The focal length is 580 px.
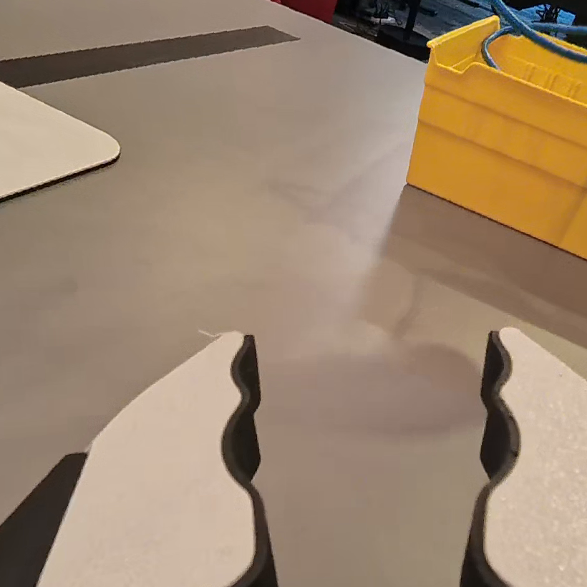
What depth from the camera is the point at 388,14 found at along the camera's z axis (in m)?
4.218

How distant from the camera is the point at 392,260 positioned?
0.382 meters

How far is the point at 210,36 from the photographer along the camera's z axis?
69.7 centimetres

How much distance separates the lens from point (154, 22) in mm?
696

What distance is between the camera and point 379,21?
4.076 m

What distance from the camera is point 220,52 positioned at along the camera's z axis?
2.174ft

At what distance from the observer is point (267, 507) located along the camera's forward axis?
0.215 metres

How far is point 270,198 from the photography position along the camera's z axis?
420 mm

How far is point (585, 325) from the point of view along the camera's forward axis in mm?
356

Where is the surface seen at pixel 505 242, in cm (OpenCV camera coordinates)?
(16.6, -3.6, 43.1)
